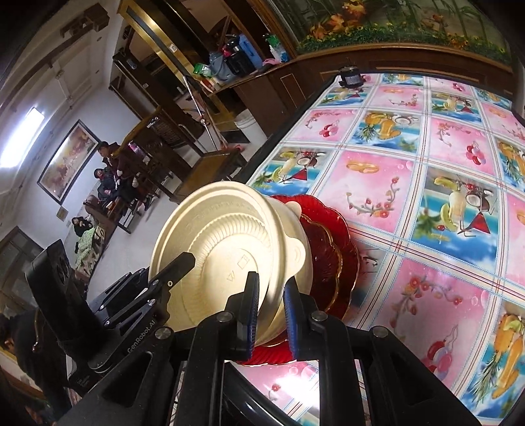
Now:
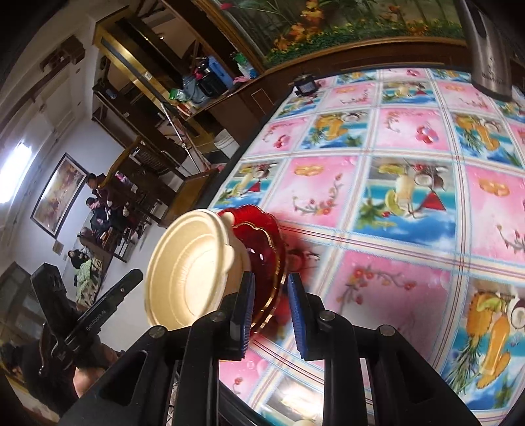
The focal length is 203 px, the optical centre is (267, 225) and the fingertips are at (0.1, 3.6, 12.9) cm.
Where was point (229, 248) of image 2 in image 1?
[296, 242]
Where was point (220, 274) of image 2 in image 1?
[285, 269]
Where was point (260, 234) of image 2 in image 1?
[317, 230]
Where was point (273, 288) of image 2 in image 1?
[335, 291]
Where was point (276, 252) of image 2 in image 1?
[338, 252]
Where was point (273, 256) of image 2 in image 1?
[331, 256]
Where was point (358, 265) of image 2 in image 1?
[415, 275]
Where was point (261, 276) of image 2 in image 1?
[315, 275]
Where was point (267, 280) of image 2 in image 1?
[323, 281]
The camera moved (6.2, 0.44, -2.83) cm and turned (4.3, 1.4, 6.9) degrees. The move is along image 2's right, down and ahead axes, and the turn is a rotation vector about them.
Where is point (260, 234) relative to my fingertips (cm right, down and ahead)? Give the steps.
In image 1: (317, 230)
Lens distortion: small
Corrected for the turn = (317, 230) rotated by (-4.3, -1.4, -6.9) degrees = (313, 239)
Shift in x = 313 − 260 = 53 px
Pixels from centre = 313 − 267 = 46 px
Depth = (focal length × move right − pixels from centre × move ahead) ÷ shift = (203 × 6.2 − 46 × (-2.83)) ÷ 53 = (1258.6 − (-130.18)) ÷ 53 = 1388.78 ÷ 53 = 26.2 cm
Right of the camera = (x − centre x) × depth ÷ focal length = (260 − 267) × 26.2 ÷ 203 = -0.9 cm
Down from the camera = (y − centre y) × depth ÷ focal length = (234 − 225) × 26.2 ÷ 203 = 1.2 cm
Offset = (right, down, depth) − fingertips = (-0.9, 1.2, 26.2) − (0.1, 3.6, 12.9) = (-1.0, -2.4, 13.3) cm
Between the fingers? no
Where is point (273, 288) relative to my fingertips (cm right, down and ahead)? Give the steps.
In image 1: (335, 291)
Lens distortion: too large to triangulate
Depth ≈ 20.2 cm
Right of the camera ≈ 0.6 cm
Down from the camera ≈ 6.5 cm
Offset = (right, down, depth) − fingertips = (0.6, 6.5, 20.2) − (0.1, 3.6, 12.9) = (0.5, 2.9, 7.3) cm
Between the fingers? no
